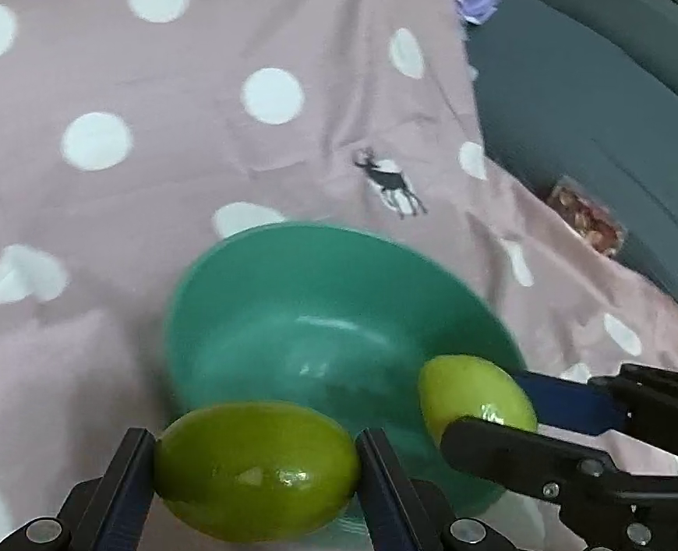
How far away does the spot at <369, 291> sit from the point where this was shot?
Approx. 0.336 m.
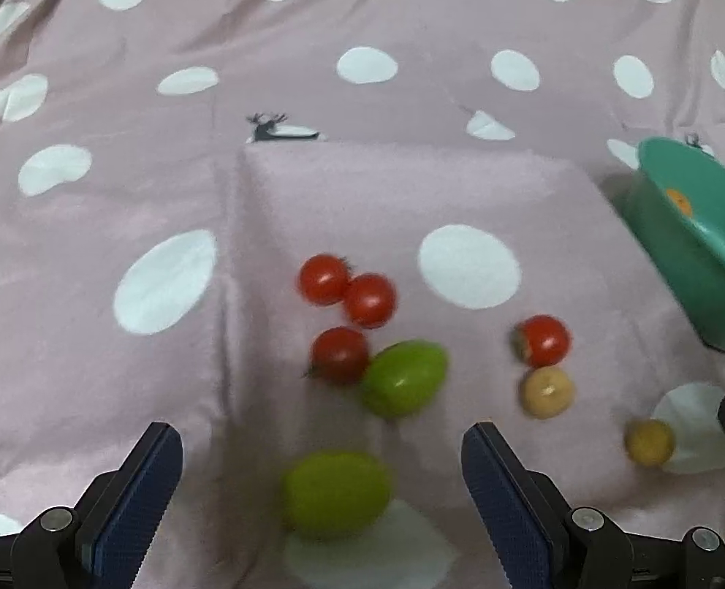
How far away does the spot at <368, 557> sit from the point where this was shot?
Approx. 0.148 m.
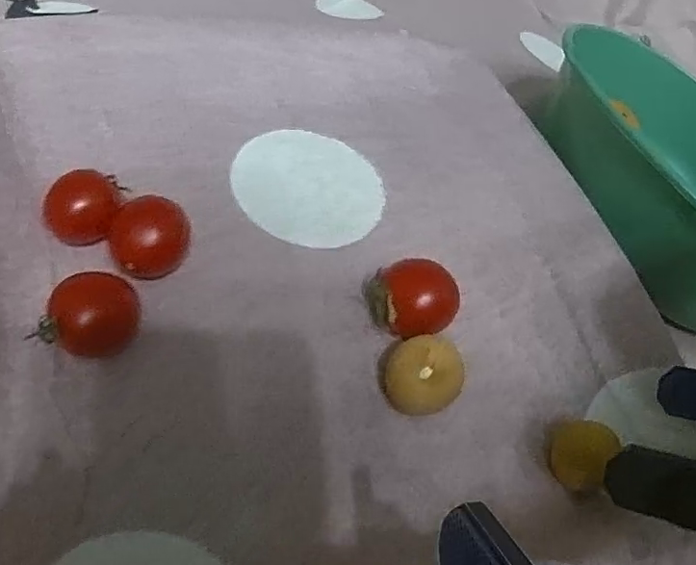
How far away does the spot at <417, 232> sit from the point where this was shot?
Approx. 0.254 m.
